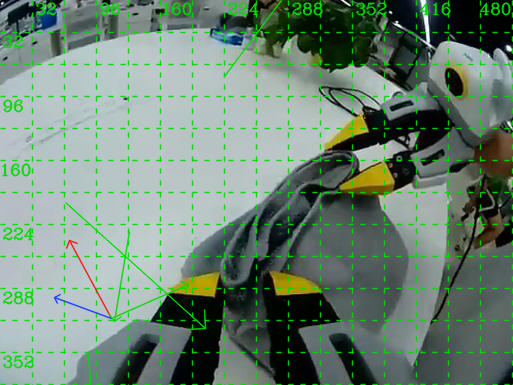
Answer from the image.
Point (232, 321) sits 11.5 cm from the camera.
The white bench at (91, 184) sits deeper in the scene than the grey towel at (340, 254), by 3.4 cm.
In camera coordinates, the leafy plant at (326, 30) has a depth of 42.0 cm.
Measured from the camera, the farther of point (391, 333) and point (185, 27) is point (185, 27).
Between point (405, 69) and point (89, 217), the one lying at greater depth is point (405, 69).
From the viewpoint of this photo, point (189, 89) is 35.6 cm away.
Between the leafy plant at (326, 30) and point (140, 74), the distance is 48.1 cm.
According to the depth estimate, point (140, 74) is 36.3 cm from the camera.
